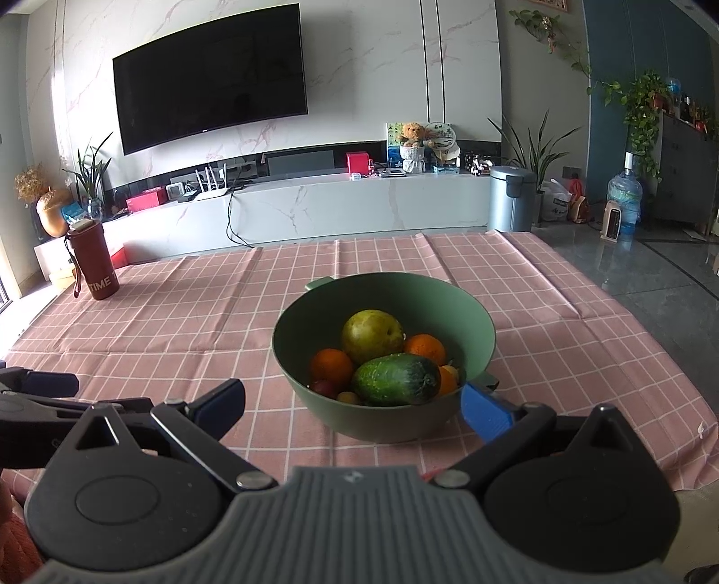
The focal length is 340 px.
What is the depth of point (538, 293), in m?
0.463
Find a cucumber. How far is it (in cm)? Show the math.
Pixel: (393, 380)
Opposite edges: (396, 354), (396, 405)
Size in the image = 405 - 354 = 51 px
True size: about 3.4 cm
Depth = focal length * true size / size in the image = 340 * 3.4 / 51 = 22.7 cm
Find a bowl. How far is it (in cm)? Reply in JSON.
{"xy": [432, 307], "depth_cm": 35.7}
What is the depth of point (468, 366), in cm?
30.9
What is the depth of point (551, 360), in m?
0.338
